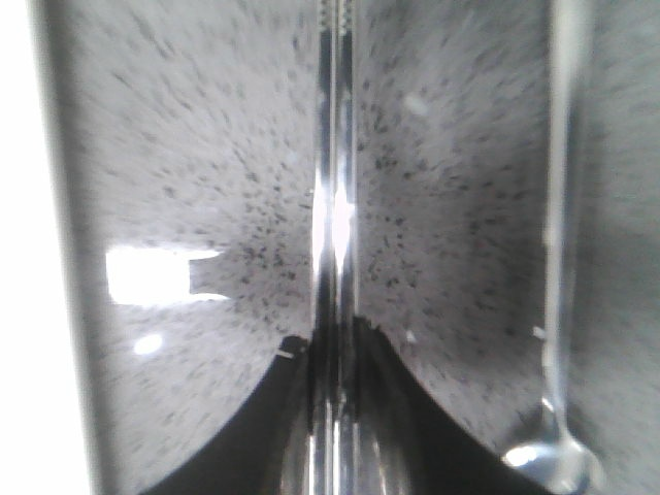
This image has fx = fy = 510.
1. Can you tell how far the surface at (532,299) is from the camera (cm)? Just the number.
15.1
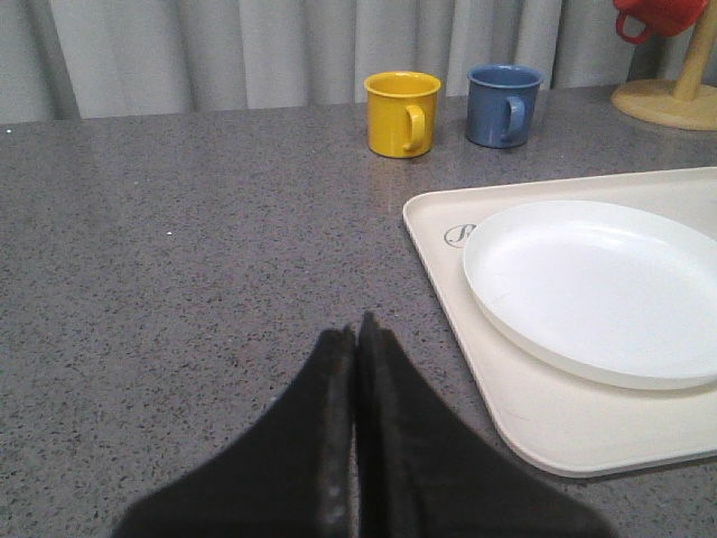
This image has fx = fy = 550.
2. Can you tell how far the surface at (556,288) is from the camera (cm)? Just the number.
38.3
